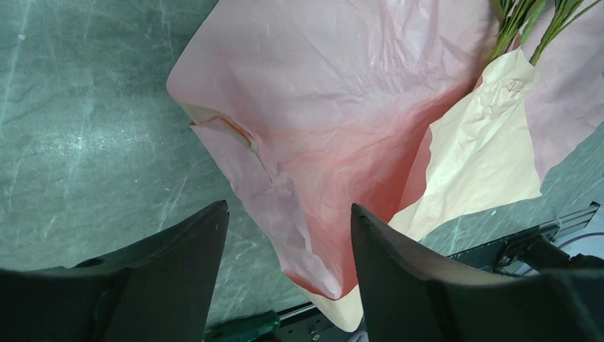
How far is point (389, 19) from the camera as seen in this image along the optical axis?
244 millimetres

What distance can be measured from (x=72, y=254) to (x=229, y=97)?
0.532ft

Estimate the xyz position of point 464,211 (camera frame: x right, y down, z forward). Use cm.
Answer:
(24.1, 5.7, 45.2)

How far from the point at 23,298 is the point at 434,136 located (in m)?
0.298

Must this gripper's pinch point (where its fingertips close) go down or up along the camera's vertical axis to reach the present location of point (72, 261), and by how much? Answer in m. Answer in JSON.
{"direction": "down", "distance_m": 0.048}

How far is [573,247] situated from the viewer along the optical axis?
800 millimetres

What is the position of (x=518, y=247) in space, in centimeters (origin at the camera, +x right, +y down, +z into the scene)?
(43.5, 15.0, 60.9)

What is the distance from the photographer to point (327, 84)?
0.247 metres

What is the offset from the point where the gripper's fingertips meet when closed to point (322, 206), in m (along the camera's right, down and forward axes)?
(0.026, 0.014, 0.144)

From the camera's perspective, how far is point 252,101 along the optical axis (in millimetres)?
225

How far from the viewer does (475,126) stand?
0.318 m

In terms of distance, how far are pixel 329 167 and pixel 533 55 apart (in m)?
0.247

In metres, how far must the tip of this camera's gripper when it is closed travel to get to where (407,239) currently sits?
0.065

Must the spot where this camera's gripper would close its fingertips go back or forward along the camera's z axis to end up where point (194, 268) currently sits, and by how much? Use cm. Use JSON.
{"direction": "back", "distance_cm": 4.5}

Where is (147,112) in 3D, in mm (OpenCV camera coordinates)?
(-100, -39, 199)

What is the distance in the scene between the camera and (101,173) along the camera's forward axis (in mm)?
204

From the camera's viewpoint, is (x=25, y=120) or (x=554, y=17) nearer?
(x=25, y=120)

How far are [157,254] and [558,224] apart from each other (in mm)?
858

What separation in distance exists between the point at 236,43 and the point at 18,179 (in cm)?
15.7

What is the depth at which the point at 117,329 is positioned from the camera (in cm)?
6.3

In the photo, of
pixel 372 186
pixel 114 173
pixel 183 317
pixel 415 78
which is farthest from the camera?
pixel 372 186

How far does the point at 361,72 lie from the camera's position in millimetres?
256

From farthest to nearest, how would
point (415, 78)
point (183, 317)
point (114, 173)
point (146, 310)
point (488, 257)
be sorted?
point (488, 257) > point (415, 78) > point (114, 173) > point (183, 317) > point (146, 310)

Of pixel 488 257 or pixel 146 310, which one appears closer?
pixel 146 310

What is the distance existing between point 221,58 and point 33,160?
5.11 inches

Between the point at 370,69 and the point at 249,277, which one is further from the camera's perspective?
the point at 249,277

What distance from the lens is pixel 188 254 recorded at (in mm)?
99
